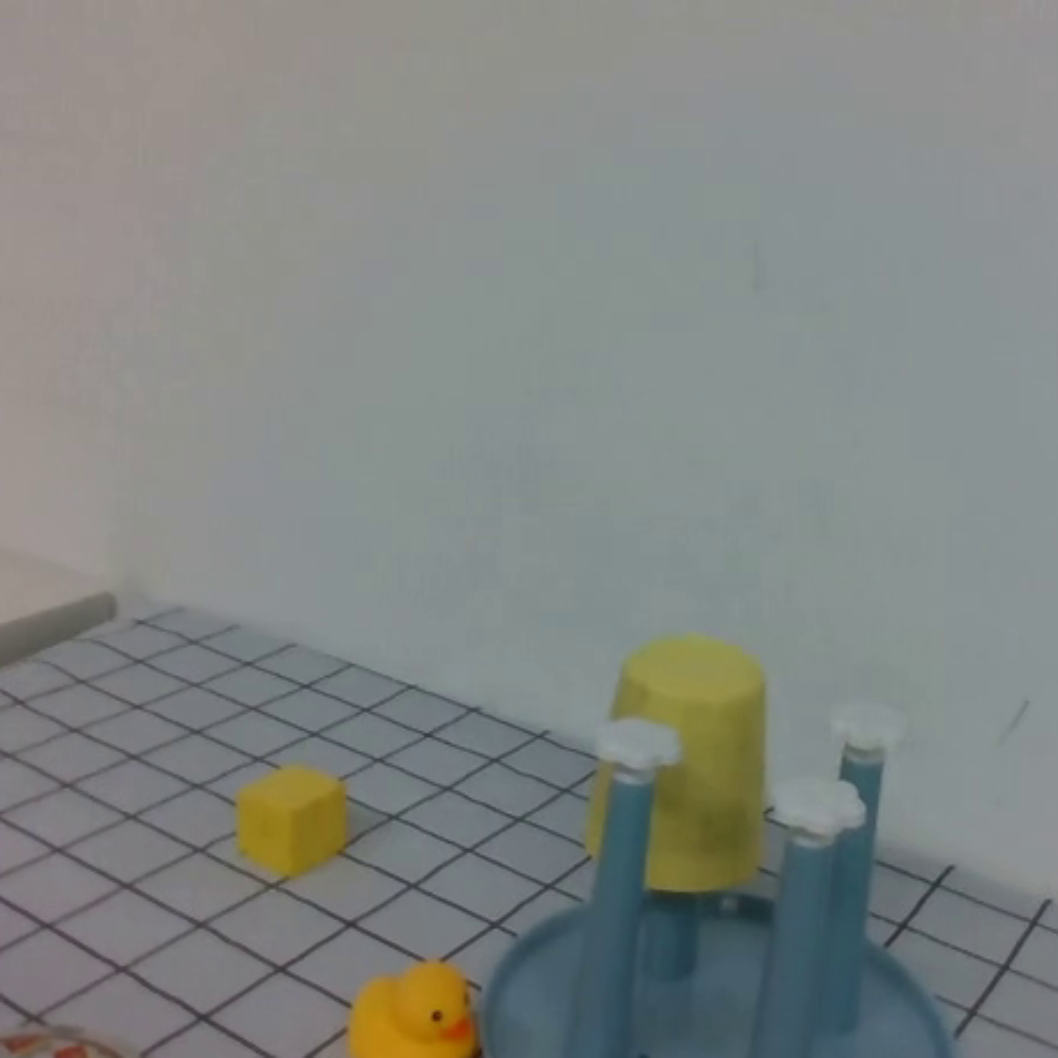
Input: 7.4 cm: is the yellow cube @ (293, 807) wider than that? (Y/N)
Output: N
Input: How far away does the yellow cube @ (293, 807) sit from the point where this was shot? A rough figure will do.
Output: ~55 cm
